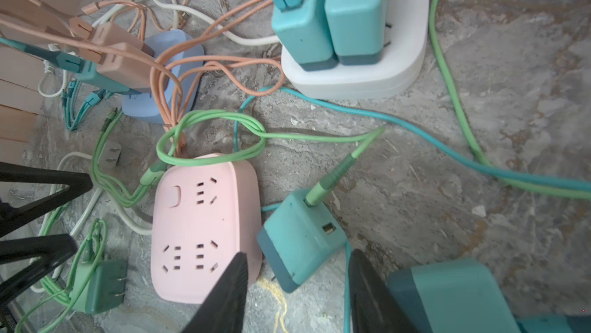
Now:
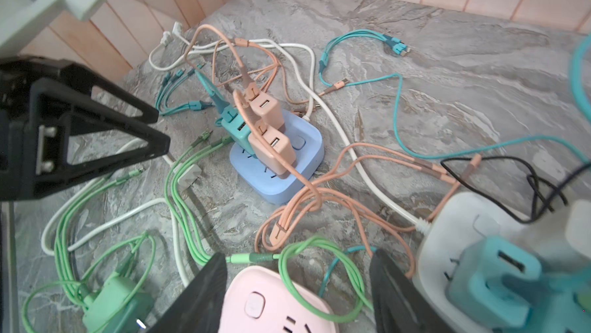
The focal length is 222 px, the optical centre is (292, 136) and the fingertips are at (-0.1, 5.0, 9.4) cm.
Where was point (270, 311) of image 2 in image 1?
[185, 191]
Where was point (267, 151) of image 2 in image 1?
[112, 67]
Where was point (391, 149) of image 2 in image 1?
[256, 0]
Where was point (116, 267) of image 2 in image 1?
[83, 258]
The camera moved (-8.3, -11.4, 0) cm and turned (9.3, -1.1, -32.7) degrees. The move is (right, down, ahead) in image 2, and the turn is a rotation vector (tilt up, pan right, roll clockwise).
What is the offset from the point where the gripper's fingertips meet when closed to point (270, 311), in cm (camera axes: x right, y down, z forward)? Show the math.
Same point in image 1: (185, 191)
Lens distortion: small
With the camera's turn undone = (185, 191) rotated by (-9.3, 1.1, 32.7) degrees = (164, 160)
Parallax in y = 160 - 311 = -151 px
Pixels from centre = 160 - 136 = 24 px
Depth = (focal length * move down - pixels from centre * move ahead) / parallax = (222 * (-11.4) - 24 * 0) / (-151) = (-2530.8 - 0) / (-151) = -2530.8 / (-151) = 16.8 cm
Right of the camera ≈ -1.7 cm
Down from the camera ≈ 12.5 cm
Offset = (right, down, depth) - fingertips = (-1.7, 12.5, 16.8) - (-0.1, 5.0, 9.4) = (-1.6, 7.5, 7.4) cm
Between the fingers? no
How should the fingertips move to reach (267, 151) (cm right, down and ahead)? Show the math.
Same point in image 1: (112, 67)
Lens distortion: small
With the camera's turn undone = (112, 67) rotated by (-9.3, 1.1, 32.7) degrees = (181, 27)
Parallax in y = 27 - 151 = -124 px
Pixels from centre = 27 - 136 = -109 px
Depth = (focal length * move down - pixels from centre * move ahead) / parallax = (222 * (-11.4) - (-109) * 0) / (-124) = (-2530.8 - 0) / (-124) = -2530.8 / (-124) = 20.4 cm
Right of the camera = (x - centre x) * depth / focal length = (267 - 292) * 20.4 / 222 = -2.3 cm
Down from the camera = (y - centre y) * depth / focal length = (151 - 136) * 20.4 / 222 = 1.4 cm
Offset = (right, down, depth) - fingertips = (-2.3, 1.4, 20.4) - (-0.1, 5.0, 9.4) = (-2.2, -3.6, 11.0) cm
Between the fingers? no
